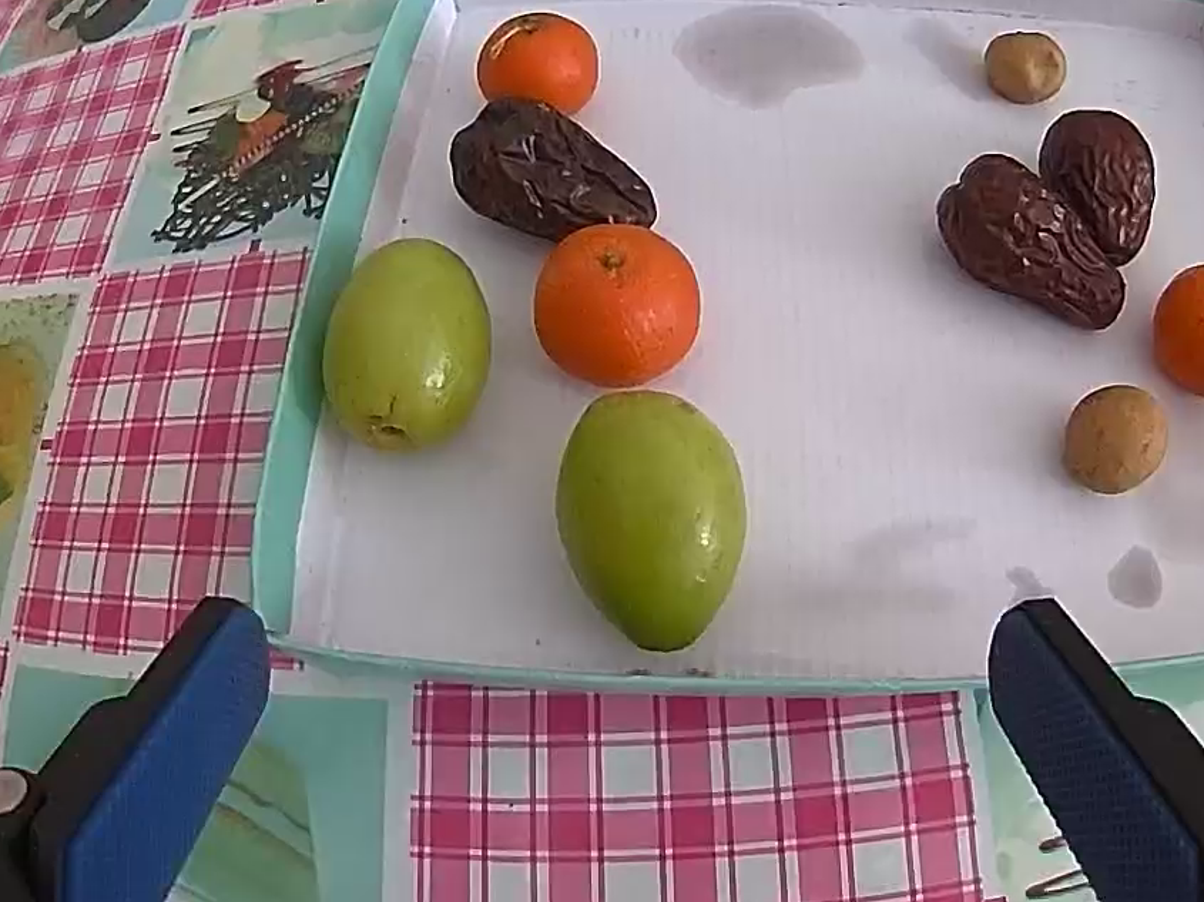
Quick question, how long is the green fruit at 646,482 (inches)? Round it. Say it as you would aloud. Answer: two inches
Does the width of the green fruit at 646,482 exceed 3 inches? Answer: no
